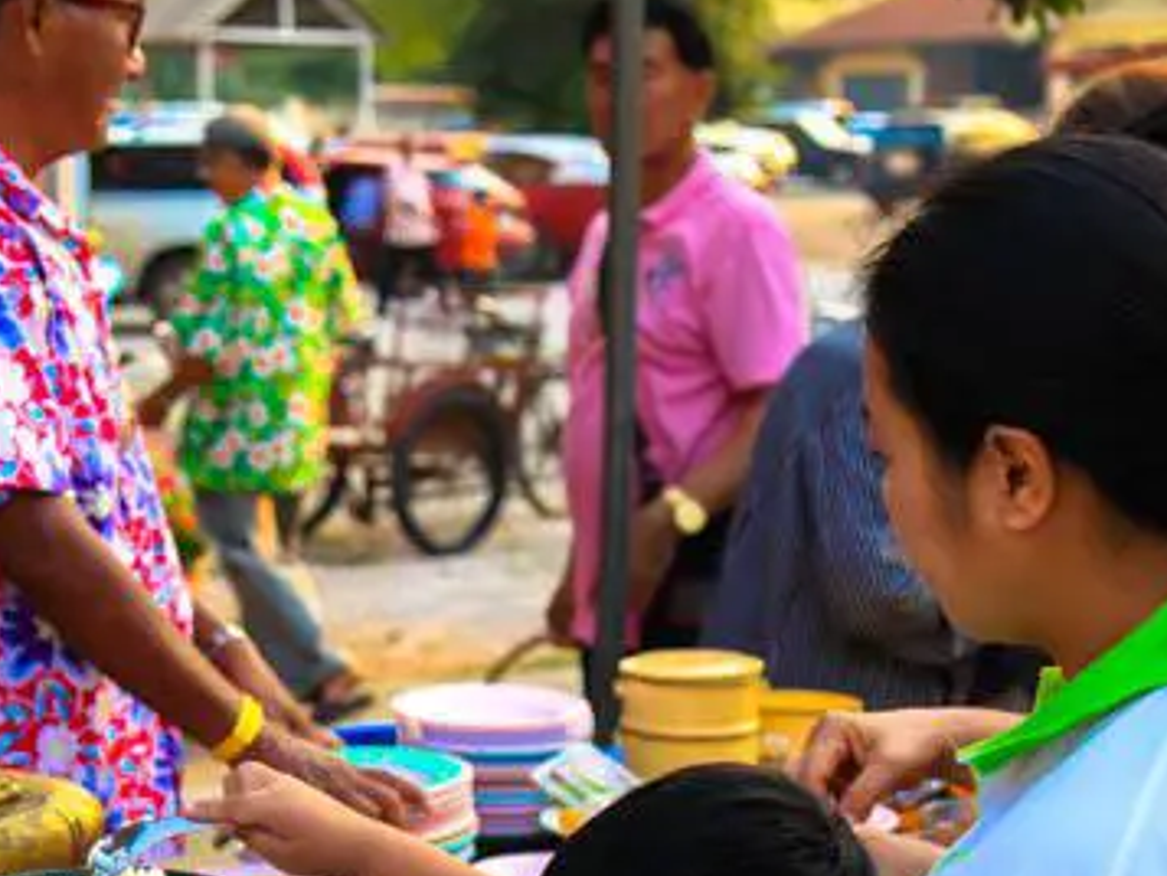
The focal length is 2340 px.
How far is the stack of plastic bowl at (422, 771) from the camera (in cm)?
269.9
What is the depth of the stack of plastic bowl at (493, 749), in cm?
294.3
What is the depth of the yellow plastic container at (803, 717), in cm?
307.6
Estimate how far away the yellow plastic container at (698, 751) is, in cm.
292.2
